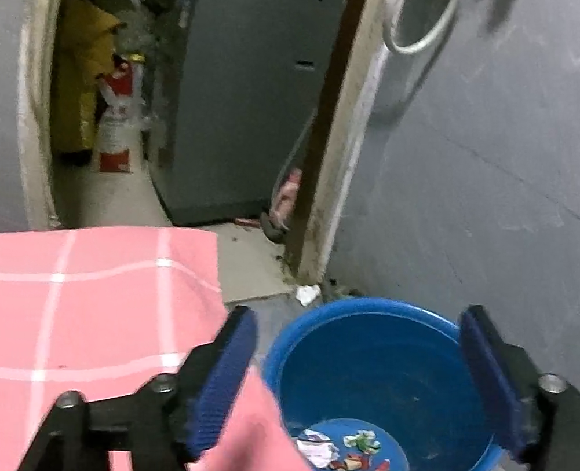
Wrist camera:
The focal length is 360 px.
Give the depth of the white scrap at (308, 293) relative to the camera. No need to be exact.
1.03m.
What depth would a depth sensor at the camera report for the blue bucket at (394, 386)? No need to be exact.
0.48m.
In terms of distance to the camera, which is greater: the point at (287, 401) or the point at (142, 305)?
The point at (287, 401).
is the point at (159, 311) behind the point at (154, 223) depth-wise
No.
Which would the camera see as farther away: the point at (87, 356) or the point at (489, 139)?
The point at (489, 139).
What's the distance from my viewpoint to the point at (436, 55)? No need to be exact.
0.69m.
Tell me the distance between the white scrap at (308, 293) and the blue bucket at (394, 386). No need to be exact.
0.56m.
